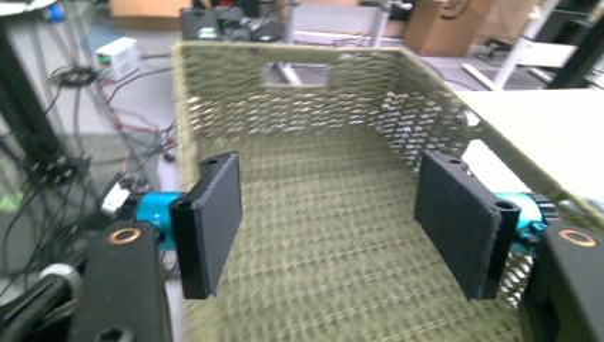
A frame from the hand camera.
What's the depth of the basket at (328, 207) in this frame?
~33 cm
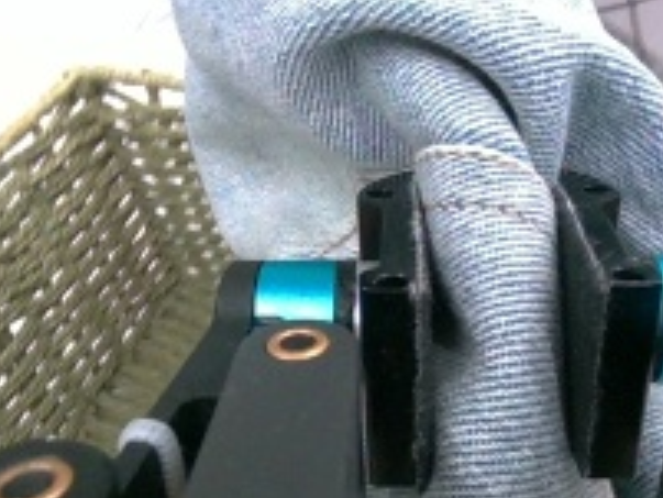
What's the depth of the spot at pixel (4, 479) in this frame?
~6 cm
